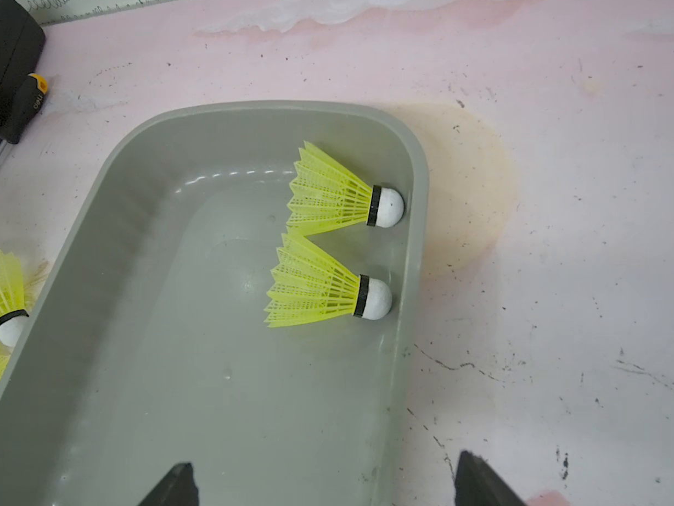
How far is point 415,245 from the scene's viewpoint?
0.20m

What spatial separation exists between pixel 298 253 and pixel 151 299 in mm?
158

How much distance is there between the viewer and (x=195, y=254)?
0.31 metres

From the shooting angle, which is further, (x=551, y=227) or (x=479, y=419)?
(x=551, y=227)

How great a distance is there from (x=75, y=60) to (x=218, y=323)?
0.43 m

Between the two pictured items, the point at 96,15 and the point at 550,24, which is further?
the point at 96,15

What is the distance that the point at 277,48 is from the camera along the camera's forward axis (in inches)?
15.37

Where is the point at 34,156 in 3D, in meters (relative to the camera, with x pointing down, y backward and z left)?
(-0.106, -0.426, 0.358)

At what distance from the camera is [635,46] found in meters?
0.29

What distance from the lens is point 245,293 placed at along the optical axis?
0.927ft

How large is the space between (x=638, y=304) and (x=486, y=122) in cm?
15.6

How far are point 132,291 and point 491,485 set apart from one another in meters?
0.31

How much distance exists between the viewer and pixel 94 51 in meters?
0.48

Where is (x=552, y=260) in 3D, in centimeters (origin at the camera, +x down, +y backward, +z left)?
(0.5, -24.3, -13.9)

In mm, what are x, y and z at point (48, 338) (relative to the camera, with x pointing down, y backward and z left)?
(57, -253, 207)

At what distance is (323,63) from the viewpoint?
0.36m

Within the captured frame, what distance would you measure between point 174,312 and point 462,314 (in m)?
0.22

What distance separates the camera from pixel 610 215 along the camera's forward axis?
9.68 inches

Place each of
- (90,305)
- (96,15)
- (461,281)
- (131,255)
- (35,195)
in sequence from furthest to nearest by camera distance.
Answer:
(96,15), (35,195), (131,255), (90,305), (461,281)

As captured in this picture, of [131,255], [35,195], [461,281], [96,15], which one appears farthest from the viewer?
[96,15]

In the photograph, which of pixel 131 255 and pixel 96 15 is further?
pixel 96 15

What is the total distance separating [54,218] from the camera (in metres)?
0.38

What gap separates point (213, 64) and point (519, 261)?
35.9 cm
